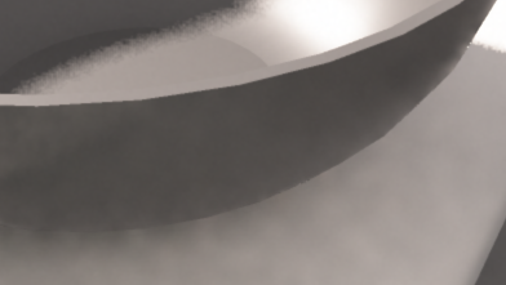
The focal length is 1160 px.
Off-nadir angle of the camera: 56 deg
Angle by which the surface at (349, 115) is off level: 66 deg
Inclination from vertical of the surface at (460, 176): 90 deg
